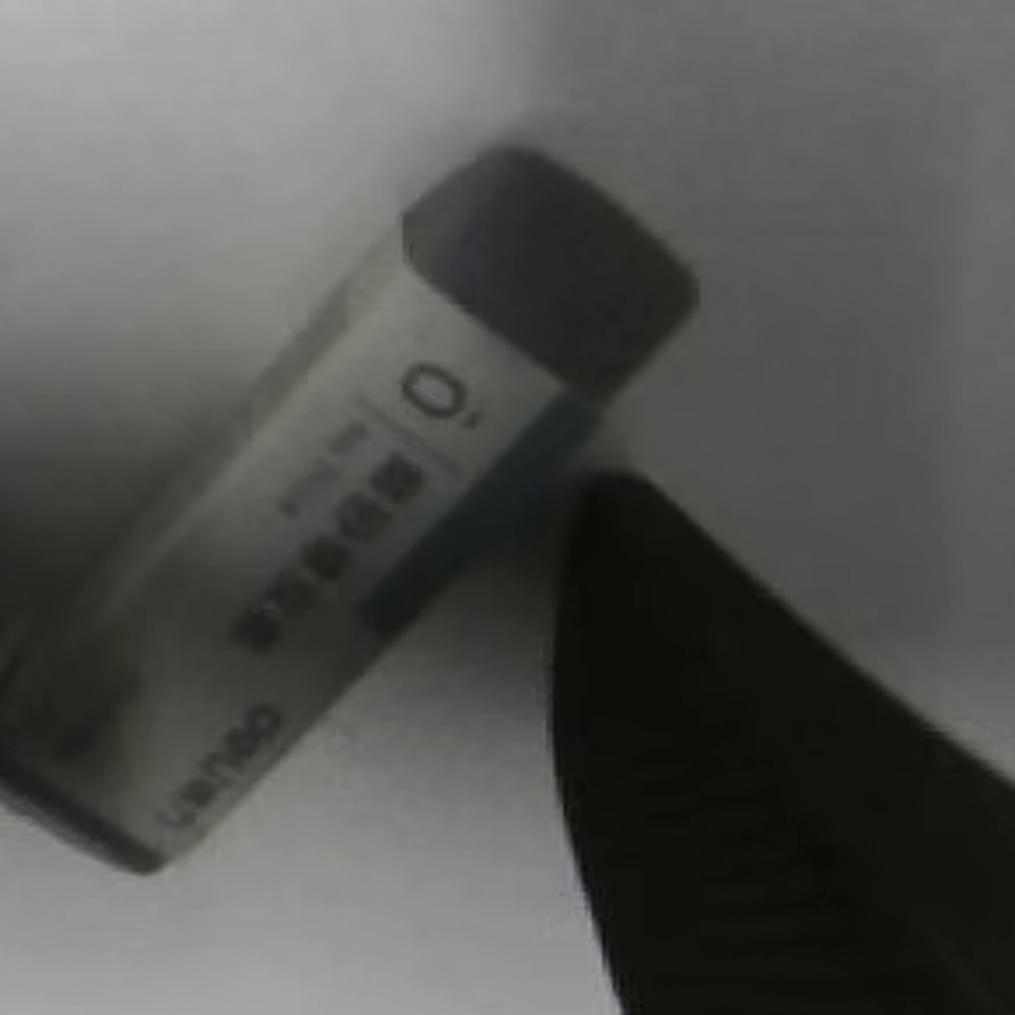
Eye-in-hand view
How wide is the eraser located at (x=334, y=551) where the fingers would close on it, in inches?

0.7 inches

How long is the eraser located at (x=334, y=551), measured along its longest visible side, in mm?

58 millimeters

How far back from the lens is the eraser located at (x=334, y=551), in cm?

11.2 centimeters

